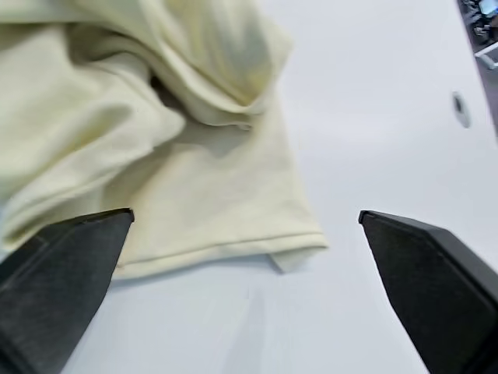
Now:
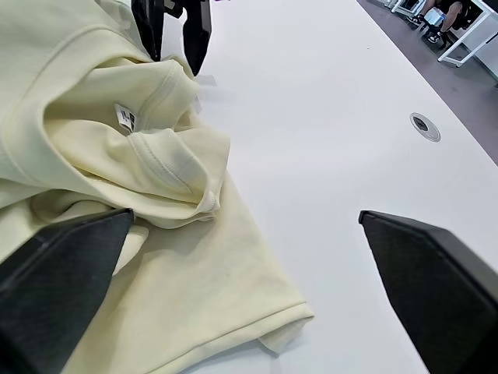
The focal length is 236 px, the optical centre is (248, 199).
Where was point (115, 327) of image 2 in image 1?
[140, 205]
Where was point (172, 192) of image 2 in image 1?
[224, 79]
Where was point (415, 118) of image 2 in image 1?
[454, 97]
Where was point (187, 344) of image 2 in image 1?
[208, 240]
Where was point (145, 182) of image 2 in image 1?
[202, 53]
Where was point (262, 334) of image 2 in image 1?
[278, 251]
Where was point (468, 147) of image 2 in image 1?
[488, 144]
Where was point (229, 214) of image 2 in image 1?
[267, 130]
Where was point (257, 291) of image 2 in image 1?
[279, 213]
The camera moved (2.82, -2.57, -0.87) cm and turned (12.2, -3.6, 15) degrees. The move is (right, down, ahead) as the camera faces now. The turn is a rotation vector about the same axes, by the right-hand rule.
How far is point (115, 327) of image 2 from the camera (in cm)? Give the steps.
Match in image 1: (140, 205)
Lens distortion: small
Without the rotation = (140, 205) rotated by (-12.2, 3.6, -15) degrees = (165, 282)
Shift in x = 165 - 115 = 50 px
Pixels from centre = 165 - 248 = -83 px
Depth = (focal length × move right - pixels from centre × move ahead) / shift = (236 × 2.82 - (-83) × (-0.87)) / 50 = (665.52 - 72.21) / 50 = 593.31 / 50 = 11.9 cm
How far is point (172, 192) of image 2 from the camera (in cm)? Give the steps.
Match in image 1: (224, 79)
Lens distortion: small
Without the rotation = (224, 79) rotated by (-12.2, 3.6, -15) degrees = (219, 144)
Shift in y = 144 - 192 = -48 px
Pixels from centre = 144 - 199 = -55 px
Depth = (focal length × move down - pixels from centre × move ahead) / shift = (236 × (-2.57) - (-55) × (-0.87)) / (-48) = (-606.52 - 47.85) / (-48) = -654.37 / (-48) = 13.6 cm
